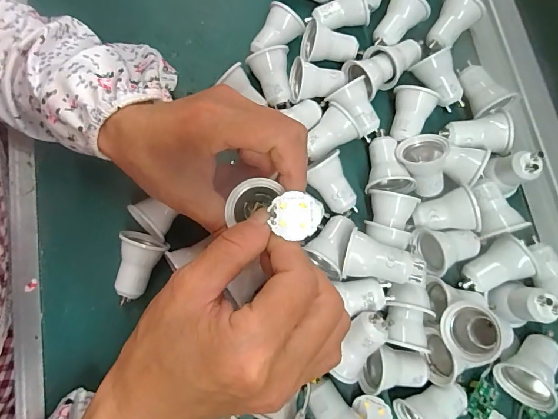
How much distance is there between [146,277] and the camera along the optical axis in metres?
0.260

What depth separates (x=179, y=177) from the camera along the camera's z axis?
198 mm

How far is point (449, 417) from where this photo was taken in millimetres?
263

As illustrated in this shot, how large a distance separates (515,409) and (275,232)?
22.6 cm

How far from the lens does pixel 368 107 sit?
29.1 centimetres

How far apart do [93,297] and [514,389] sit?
0.291m

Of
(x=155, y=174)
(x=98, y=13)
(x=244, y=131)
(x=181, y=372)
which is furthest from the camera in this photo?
(x=98, y=13)

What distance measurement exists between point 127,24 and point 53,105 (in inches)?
5.16

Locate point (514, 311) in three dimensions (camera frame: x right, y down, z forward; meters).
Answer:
(0.155, 0.066, 0.282)

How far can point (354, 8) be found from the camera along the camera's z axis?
1.003 ft

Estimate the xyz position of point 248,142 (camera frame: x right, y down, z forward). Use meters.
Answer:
(-0.015, -0.032, 0.179)

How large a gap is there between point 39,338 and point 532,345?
1.092 feet

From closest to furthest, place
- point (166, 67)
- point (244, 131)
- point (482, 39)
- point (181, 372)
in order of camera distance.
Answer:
point (181, 372) → point (244, 131) → point (166, 67) → point (482, 39)

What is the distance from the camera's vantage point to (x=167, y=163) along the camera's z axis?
0.641 ft

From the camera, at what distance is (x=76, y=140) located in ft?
0.727

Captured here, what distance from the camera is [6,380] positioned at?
0.293 metres

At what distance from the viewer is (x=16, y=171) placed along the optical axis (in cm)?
27.8

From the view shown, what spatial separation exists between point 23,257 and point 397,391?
270 mm

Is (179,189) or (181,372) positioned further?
(179,189)

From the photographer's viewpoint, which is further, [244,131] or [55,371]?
[55,371]

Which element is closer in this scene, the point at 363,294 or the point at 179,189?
the point at 179,189

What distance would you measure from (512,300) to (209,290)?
0.216 m

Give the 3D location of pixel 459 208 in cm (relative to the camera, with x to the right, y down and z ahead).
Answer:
(12.3, -0.2, 28.2)
